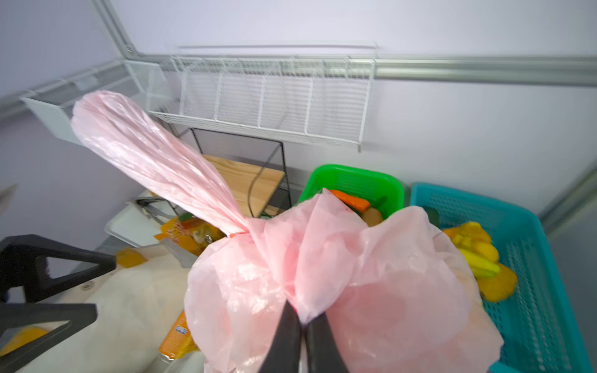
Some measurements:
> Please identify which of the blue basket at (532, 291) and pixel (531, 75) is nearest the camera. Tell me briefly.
Pixel (531, 75) is closer to the camera.
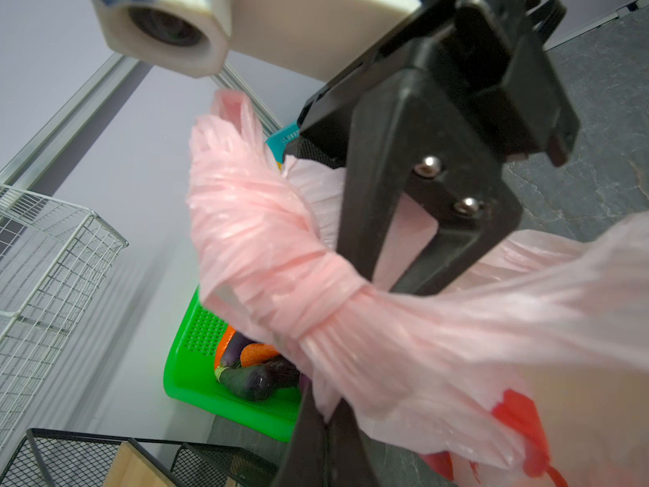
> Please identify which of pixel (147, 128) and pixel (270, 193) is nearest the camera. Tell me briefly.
Pixel (270, 193) is closer to the camera.
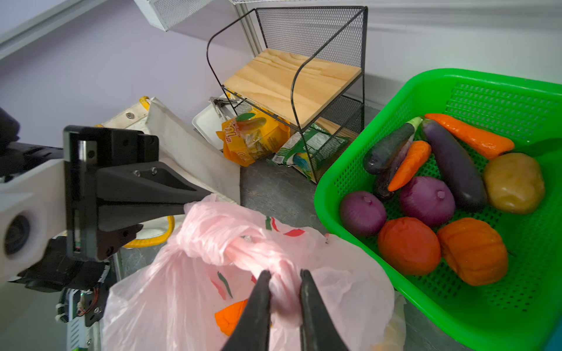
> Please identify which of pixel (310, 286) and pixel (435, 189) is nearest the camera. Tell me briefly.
Pixel (310, 286) is closer to the camera.
